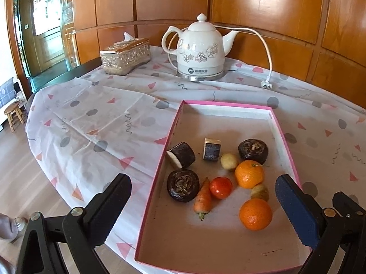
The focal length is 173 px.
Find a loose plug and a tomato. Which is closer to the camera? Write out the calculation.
Loose plug: at (268, 85), depth ≈ 45.2 cm
Tomato: at (220, 187), depth ≈ 19.9 cm
Depths: 19.9 < 45.2
Closer to the camera: tomato
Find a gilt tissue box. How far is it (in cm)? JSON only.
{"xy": [126, 57], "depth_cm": 52.0}
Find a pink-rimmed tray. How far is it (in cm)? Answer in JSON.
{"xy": [174, 135], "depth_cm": 28.5}
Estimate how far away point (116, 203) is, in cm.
7.8
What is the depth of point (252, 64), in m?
0.56
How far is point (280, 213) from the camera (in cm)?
19.0
